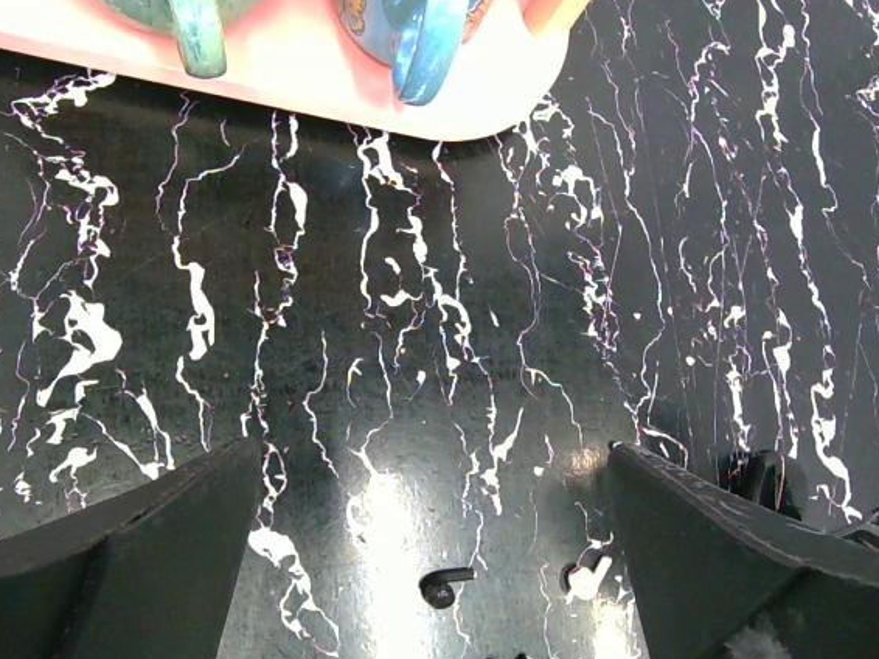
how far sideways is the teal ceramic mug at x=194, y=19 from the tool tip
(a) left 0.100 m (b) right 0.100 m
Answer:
(a) left 0.100 m
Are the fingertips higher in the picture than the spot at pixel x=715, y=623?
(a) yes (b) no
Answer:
(a) yes
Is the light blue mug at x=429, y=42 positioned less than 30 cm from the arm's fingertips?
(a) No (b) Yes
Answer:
(b) Yes
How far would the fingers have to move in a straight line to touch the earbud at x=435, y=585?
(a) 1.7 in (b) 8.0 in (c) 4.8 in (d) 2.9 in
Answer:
(b) 8.0 in
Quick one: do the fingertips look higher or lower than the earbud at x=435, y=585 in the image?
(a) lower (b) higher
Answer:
(b) higher
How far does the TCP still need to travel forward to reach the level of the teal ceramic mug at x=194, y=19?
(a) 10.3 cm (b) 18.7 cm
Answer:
(b) 18.7 cm
